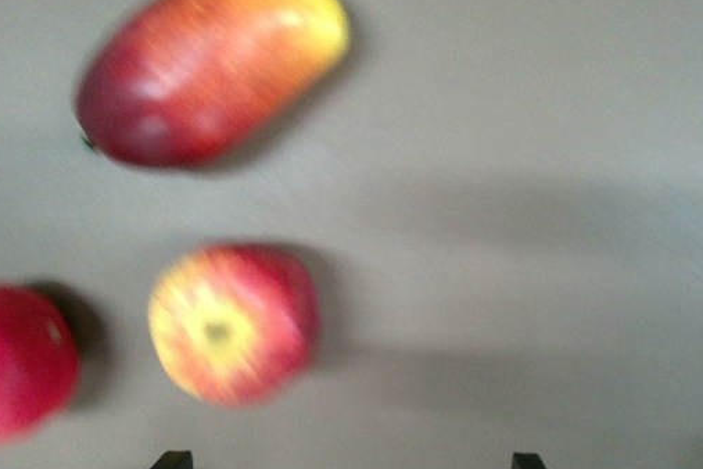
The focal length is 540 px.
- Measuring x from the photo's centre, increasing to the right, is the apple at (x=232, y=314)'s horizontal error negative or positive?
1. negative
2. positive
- 1.
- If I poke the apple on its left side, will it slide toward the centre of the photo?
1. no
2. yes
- 2.
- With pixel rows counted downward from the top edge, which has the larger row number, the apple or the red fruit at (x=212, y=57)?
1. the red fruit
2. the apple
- 2.
